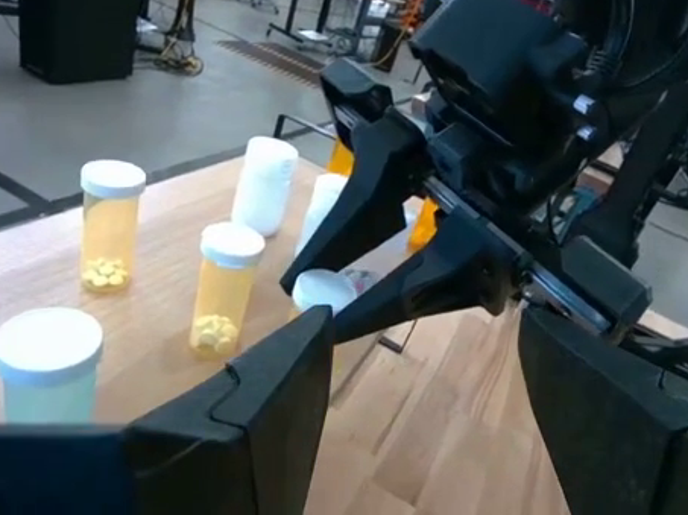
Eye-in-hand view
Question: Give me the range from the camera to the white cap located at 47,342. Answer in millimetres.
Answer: 138

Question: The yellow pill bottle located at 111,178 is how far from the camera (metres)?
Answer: 0.223

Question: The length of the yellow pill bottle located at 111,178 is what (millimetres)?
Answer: 66

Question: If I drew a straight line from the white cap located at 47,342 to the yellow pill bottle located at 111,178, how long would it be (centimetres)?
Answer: 10.7

